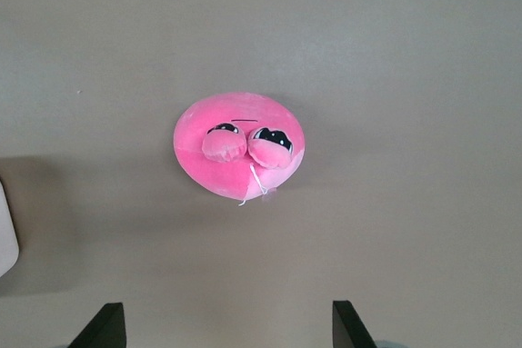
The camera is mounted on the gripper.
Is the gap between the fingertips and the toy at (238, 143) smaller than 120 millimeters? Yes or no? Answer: no
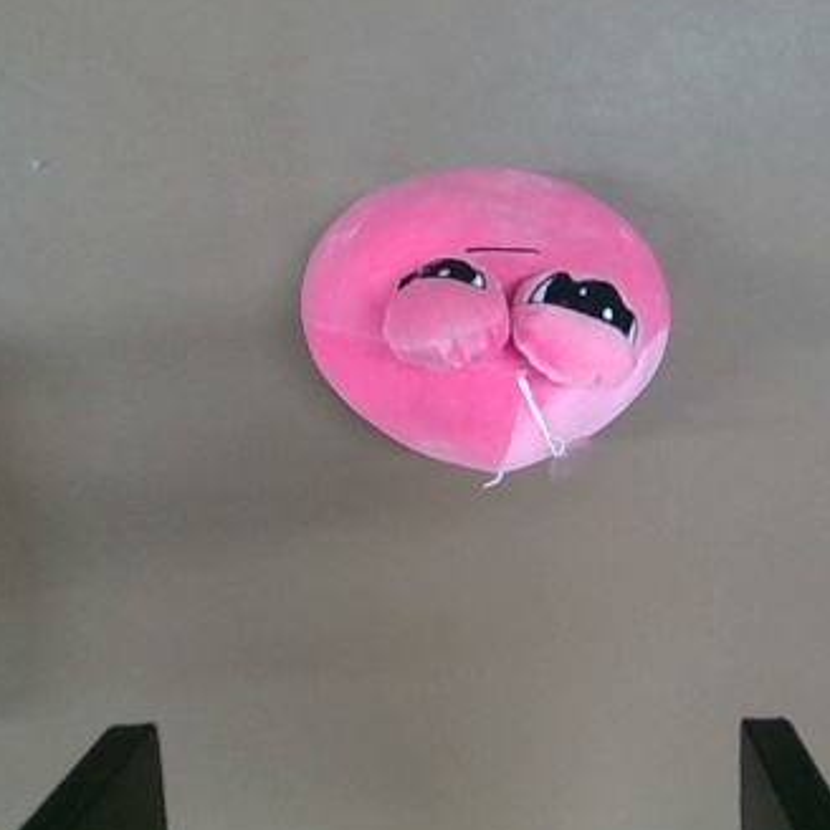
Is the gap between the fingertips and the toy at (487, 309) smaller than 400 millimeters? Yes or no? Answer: yes
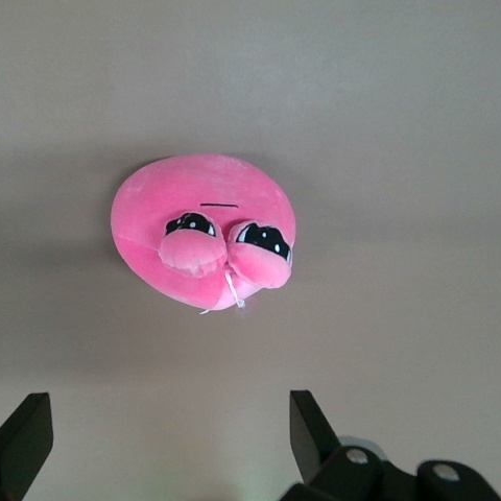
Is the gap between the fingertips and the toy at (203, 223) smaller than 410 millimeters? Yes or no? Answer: yes
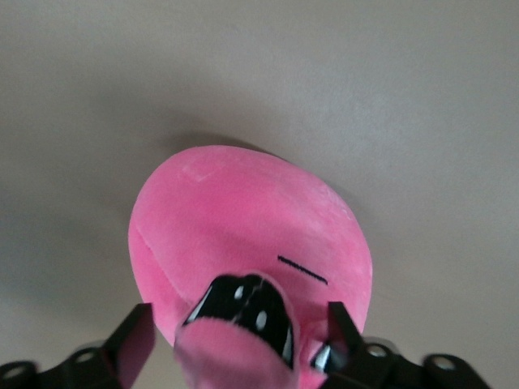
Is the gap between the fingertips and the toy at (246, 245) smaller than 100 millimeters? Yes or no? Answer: yes
